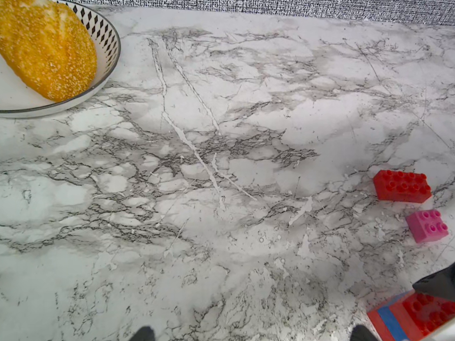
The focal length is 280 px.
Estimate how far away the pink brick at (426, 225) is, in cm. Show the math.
Real size ≈ 3.6 cm
Opposite edges: (411, 232), (441, 219)
Apparent size = √((441 - 411)² + (232 - 219)²) = 33 px
Distance from the camera = focal length × real size / apparent size = 280 × 3.6 / 33 = 30.5 cm
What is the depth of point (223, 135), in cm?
35.4
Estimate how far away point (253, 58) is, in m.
0.442
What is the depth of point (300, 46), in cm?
47.8
